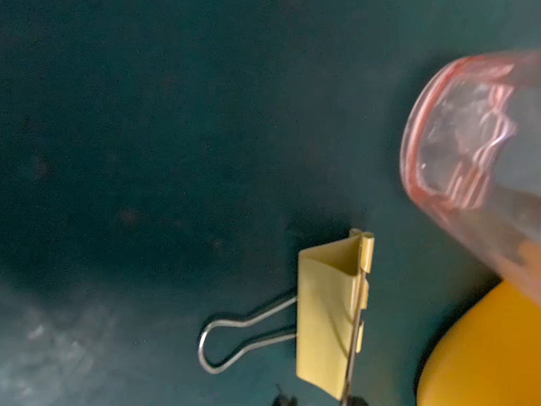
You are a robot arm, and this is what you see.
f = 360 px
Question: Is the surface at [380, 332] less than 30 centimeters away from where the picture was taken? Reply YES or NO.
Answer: YES

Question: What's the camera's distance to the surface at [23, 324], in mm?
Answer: The depth is 88 millimeters.

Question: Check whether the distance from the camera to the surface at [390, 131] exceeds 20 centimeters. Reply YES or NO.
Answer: NO

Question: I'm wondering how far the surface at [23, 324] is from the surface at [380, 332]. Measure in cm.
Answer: Roughly 12.5 centimeters in a straight line.

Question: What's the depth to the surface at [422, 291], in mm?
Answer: 154 millimeters.

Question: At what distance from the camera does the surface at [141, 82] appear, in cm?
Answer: About 8.0 centimeters from the camera.

